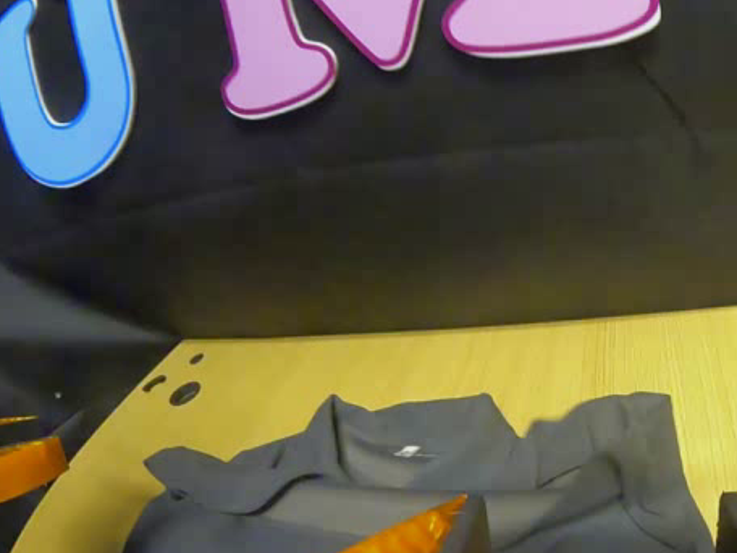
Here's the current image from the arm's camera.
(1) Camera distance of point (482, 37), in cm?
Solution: around 32.3 centimetres
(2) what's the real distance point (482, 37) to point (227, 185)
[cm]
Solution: around 30.2 centimetres
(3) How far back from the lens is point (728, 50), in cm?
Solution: around 26.1 centimetres
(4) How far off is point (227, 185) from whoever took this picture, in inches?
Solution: around 20.2 inches
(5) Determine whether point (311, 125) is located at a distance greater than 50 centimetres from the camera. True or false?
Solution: false
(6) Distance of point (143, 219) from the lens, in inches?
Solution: around 23.8 inches
